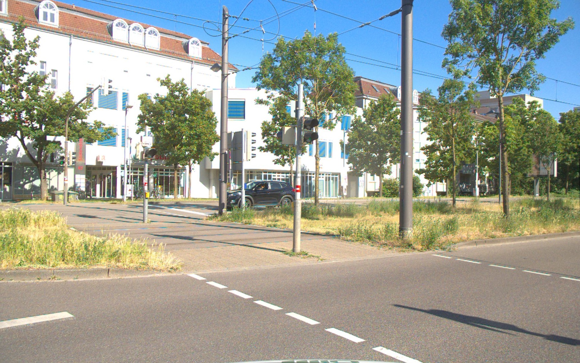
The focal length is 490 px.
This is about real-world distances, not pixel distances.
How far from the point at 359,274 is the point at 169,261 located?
10.8ft

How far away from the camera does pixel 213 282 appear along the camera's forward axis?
7302mm

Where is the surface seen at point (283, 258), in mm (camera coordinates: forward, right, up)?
(9828, -225, -1526)

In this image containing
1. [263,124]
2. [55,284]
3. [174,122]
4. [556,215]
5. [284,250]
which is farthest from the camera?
[263,124]

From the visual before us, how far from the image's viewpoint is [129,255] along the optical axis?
27.3 ft

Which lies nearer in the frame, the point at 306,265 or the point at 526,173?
the point at 306,265

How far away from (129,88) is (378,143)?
24194 mm

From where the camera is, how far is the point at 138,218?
20.5 metres

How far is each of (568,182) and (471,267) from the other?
6632 centimetres

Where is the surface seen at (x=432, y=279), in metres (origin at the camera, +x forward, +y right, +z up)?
(7.96, 2.24, -1.57)

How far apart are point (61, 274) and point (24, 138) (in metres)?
30.8

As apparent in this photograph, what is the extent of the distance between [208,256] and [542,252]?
25.7 ft

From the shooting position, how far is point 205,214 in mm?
23503

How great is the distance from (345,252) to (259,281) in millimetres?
3681

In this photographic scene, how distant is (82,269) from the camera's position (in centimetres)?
750

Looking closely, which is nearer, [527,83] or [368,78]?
[527,83]

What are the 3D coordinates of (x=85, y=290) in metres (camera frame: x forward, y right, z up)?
(6.72, -2.88, -1.47)

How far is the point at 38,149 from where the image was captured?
35.3 meters

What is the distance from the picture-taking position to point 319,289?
707 centimetres

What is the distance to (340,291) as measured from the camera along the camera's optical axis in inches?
276

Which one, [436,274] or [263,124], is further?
[263,124]

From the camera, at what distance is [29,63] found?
134 ft

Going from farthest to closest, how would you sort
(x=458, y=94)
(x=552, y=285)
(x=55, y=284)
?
(x=458, y=94)
(x=552, y=285)
(x=55, y=284)
